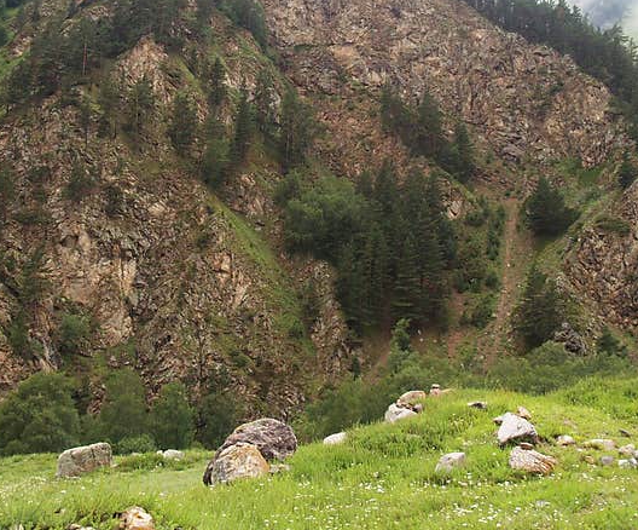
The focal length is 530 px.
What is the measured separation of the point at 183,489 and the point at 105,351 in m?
44.1

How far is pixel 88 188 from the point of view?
60.8 metres

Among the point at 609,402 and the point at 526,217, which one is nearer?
the point at 609,402

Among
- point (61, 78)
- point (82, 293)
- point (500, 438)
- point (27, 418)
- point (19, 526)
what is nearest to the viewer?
point (19, 526)

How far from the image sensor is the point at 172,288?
198ft

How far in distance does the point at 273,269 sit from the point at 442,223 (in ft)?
80.6

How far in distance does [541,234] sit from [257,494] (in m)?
74.5

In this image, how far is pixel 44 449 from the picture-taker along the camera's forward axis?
109ft

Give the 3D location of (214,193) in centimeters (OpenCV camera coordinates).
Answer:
(-1416, -982, 7053)

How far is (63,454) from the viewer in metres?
20.7

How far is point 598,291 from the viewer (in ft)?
226

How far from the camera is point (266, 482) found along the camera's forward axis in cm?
1360

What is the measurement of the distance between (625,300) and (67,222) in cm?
6661

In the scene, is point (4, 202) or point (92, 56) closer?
point (4, 202)

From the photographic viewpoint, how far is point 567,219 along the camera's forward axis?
77.0m

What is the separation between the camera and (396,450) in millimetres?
15056

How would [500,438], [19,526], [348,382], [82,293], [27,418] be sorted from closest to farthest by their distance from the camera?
[19,526], [500,438], [27,418], [348,382], [82,293]

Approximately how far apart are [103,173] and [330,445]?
2212 inches

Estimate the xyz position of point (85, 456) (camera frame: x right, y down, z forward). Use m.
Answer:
(-8.74, 7.02, 20.38)

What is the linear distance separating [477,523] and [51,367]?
162 ft

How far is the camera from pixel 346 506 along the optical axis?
37.6 feet

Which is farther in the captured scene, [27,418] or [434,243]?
[434,243]

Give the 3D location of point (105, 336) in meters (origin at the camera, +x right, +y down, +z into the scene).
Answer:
(-22.39, 7.34, 55.86)
